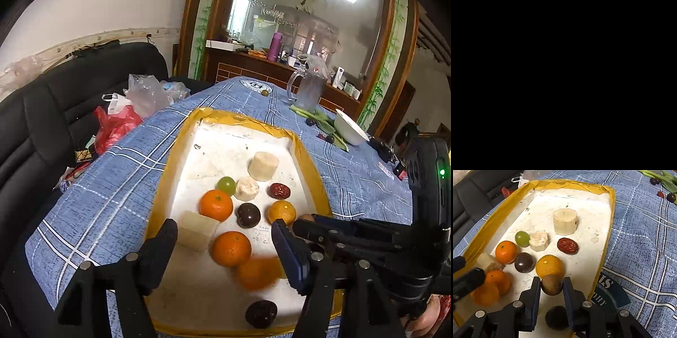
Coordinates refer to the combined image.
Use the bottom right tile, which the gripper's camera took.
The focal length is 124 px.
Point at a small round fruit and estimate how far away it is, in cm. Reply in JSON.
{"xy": [551, 284], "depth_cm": 11.1}
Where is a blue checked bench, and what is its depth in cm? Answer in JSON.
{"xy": [653, 250], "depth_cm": 13.1}
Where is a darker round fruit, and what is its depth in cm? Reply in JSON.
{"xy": [556, 318], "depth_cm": 11.0}
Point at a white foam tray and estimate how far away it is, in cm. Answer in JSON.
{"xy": [600, 203], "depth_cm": 21.1}
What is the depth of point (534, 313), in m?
0.074
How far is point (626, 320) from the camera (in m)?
0.056
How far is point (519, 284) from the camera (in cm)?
16.3
